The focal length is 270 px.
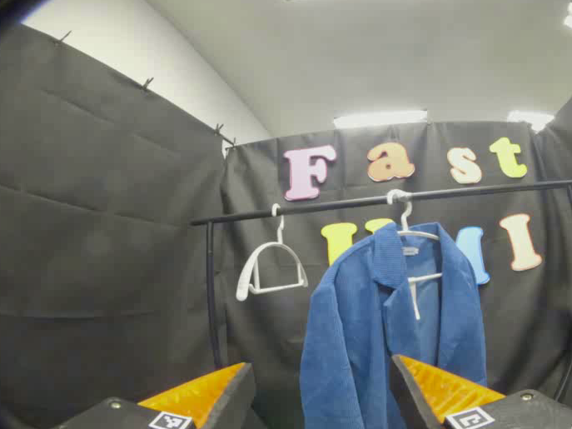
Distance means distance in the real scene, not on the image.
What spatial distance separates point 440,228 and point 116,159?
1.144 metres

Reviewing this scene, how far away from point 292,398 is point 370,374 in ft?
2.628

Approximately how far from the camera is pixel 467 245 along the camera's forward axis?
94.4 centimetres

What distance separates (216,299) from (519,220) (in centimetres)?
147.6

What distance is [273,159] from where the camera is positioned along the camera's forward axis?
153.6 centimetres

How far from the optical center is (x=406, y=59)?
6.794 feet

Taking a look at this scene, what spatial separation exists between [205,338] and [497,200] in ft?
4.992

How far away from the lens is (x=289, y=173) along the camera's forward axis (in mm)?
1461

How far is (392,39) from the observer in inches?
73.40

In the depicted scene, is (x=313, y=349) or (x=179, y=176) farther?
(x=179, y=176)

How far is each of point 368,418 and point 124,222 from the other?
1.018 meters

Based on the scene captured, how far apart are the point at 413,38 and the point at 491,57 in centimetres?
84.3

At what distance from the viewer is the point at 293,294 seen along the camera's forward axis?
3.520ft

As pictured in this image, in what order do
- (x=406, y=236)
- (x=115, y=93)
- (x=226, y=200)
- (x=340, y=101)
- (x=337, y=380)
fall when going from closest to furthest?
(x=337, y=380) < (x=406, y=236) < (x=115, y=93) < (x=226, y=200) < (x=340, y=101)

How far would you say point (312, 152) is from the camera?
1.468m

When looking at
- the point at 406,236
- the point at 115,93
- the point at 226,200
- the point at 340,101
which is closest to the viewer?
the point at 406,236

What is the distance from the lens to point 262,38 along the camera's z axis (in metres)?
2.039

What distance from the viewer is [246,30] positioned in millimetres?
1925

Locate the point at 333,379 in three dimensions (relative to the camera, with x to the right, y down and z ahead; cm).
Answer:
(6.1, 27.3, 31.5)

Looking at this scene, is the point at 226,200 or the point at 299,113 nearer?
the point at 226,200

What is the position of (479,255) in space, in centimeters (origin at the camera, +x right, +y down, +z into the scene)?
(81.8, 19.1, 90.0)

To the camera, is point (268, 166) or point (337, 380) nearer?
point (337, 380)

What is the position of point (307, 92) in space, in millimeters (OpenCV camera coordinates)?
(213, -1651, 2850)
